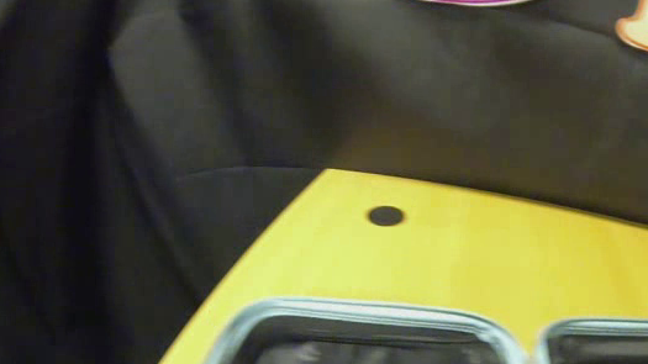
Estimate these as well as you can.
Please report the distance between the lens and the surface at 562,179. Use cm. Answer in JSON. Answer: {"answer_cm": 50.5}
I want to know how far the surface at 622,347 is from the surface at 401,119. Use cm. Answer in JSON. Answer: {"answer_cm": 43.9}
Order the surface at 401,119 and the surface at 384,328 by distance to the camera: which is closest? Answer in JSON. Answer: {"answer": "surface at 384,328"}
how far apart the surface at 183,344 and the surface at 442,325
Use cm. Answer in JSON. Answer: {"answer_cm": 24.2}
